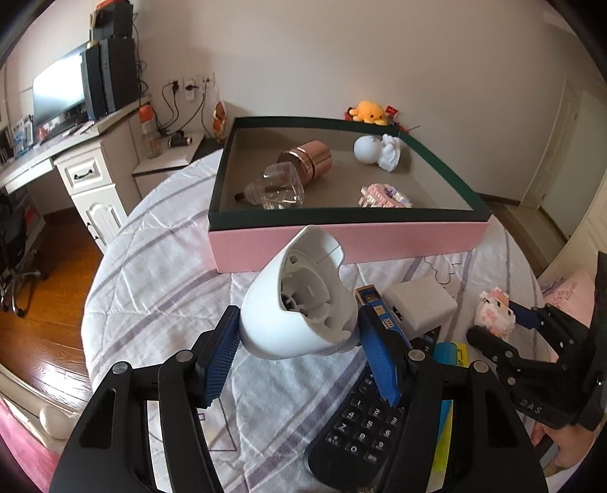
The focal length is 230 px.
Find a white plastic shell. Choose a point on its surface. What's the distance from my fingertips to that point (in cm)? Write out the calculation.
Where the fingertips would meet: at (297, 310), depth ≈ 13.1 cm
White plastic shell: at (299, 299), depth ≈ 10.4 cm
Ahead = object depth - fingertip depth = 10.4 - 13.1 = -2.7 cm
Right of the fingertips ≈ 0.1 cm
Down from the fingertips ≈ -1.2 cm
Straight-line distance = √(ahead² + right² + down²) = √((-2.7)² + 0.1² + (-1.2)²) = 3.0 cm
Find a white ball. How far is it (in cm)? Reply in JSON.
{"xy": [365, 150], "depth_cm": 30.8}
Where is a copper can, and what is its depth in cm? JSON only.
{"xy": [307, 157], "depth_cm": 23.9}
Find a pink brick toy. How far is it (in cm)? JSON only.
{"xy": [384, 196], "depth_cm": 22.5}
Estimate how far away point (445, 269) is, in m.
0.204
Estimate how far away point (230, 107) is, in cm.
104.9
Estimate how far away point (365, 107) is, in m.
1.008
